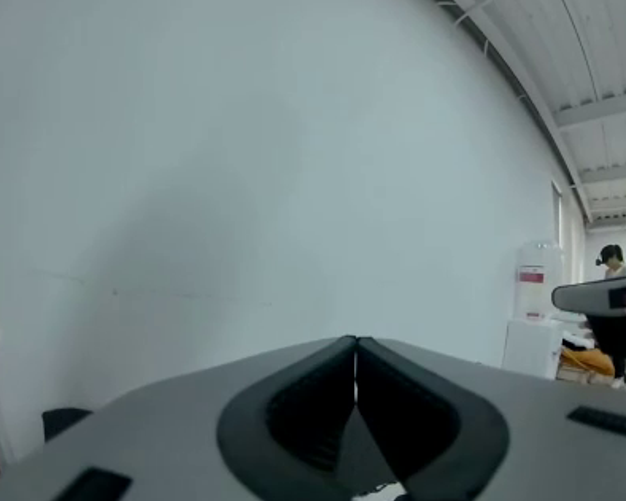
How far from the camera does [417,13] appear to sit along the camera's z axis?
0.83 m

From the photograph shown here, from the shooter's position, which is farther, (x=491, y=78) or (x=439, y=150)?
(x=491, y=78)

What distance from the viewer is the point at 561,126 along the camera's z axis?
4.824 ft

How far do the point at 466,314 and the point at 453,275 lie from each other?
0.22m

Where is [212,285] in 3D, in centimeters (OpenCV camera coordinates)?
(-21.7, 7.6, 51.2)

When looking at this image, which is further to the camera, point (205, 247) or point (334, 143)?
point (334, 143)

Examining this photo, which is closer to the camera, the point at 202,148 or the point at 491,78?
the point at 202,148

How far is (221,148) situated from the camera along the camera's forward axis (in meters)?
0.51

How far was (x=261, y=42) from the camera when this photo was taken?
1.747ft

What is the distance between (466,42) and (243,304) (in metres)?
1.96

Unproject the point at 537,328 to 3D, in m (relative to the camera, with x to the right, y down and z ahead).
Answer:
(1.228, 0.476, 0.972)

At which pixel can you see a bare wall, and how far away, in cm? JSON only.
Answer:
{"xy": [158, 135], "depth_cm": 45.2}

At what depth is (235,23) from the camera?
49.7 centimetres

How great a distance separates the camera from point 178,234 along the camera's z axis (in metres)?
0.48

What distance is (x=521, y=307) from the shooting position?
1116 millimetres

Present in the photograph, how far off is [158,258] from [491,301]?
1.40m

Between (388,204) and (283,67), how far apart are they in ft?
1.69

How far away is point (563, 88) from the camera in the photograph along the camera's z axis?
119.1cm
